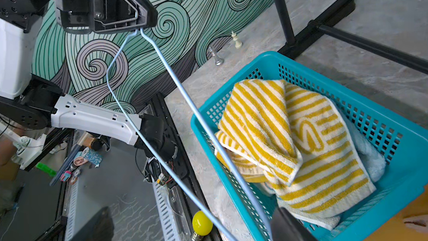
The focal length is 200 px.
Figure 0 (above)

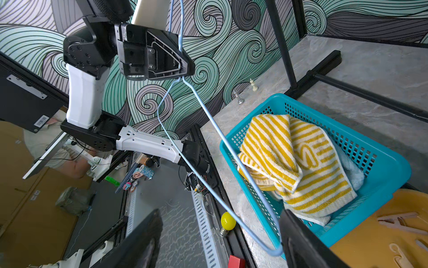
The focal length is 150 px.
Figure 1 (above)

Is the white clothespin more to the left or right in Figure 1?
right
